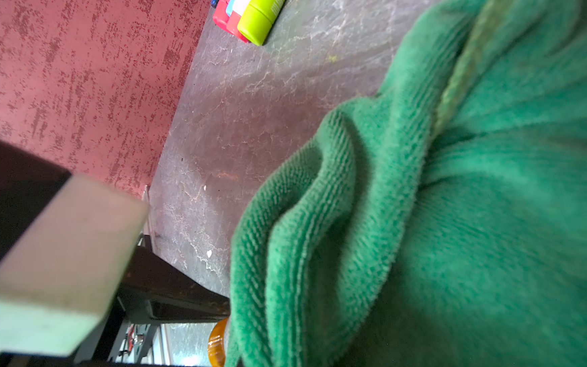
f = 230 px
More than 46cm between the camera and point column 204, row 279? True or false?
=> false
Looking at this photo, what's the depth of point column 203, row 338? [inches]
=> 7.6in
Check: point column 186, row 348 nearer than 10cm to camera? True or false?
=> false
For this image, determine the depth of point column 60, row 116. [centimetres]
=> 49.1cm
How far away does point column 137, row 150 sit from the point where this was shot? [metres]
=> 0.586m
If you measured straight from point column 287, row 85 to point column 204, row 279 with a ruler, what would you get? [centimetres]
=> 18.0cm
